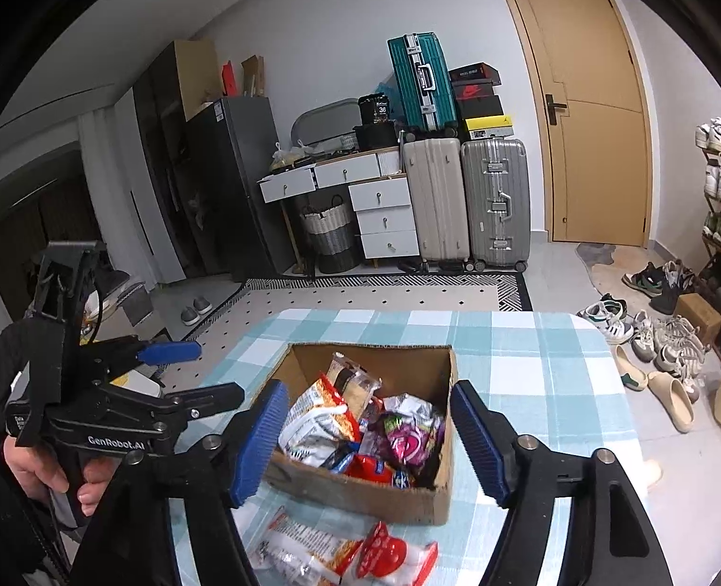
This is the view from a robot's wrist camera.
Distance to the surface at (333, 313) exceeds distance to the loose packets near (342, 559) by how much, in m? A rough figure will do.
0.4m.
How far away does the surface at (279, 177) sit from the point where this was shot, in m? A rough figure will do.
1.8m.
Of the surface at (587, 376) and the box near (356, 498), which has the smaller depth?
The box near (356, 498).
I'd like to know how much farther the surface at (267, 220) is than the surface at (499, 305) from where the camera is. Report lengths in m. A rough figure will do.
0.8m.
